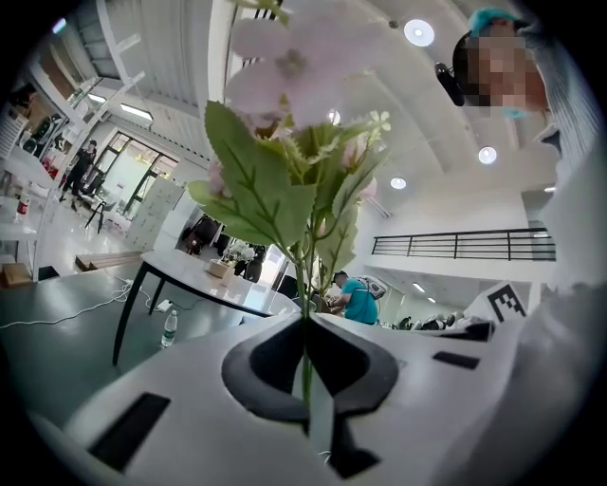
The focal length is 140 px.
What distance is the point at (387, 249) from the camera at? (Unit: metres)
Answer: 5.228
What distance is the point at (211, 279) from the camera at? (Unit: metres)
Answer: 0.852
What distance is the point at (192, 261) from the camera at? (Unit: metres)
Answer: 0.991
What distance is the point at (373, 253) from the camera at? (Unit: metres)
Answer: 5.712
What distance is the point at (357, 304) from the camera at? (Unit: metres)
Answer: 1.735
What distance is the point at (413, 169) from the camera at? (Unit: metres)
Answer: 4.314
